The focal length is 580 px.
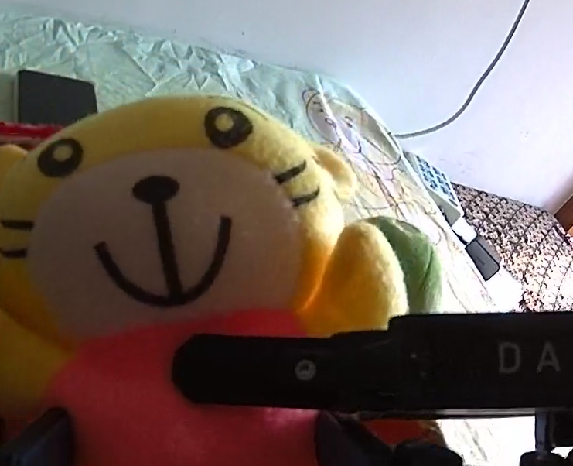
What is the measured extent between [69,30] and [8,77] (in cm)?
13.4

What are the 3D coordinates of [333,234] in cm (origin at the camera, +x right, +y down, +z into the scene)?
(1.3, 0.0, 15.5)

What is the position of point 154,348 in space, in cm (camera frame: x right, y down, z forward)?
(-3.3, 2.9, 13.9)

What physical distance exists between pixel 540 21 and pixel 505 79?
0.433 ft

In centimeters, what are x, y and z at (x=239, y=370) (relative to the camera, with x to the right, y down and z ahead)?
(-1.1, 3.1, 12.9)

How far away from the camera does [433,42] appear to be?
2.781 feet

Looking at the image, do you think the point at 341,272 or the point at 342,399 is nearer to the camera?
the point at 342,399

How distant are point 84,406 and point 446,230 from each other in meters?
0.600

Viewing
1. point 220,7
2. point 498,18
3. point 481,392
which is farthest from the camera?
point 498,18

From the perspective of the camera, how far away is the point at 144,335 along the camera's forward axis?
0.141 metres

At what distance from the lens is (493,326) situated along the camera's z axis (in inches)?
4.13

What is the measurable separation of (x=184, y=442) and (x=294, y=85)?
2.131 feet

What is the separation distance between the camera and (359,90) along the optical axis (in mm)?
862

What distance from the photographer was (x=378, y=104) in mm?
907

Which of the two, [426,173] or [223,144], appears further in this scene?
[426,173]

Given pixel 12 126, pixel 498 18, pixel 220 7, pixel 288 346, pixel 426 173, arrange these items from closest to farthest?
1. pixel 288 346
2. pixel 12 126
3. pixel 220 7
4. pixel 498 18
5. pixel 426 173

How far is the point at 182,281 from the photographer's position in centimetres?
14.2

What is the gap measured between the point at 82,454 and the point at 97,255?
0.166 feet

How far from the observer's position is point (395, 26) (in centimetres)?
79.6

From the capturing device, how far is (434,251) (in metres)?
0.288

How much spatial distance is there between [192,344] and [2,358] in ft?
0.176

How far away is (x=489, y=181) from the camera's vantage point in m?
1.216

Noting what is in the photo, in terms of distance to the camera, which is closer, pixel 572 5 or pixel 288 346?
pixel 288 346
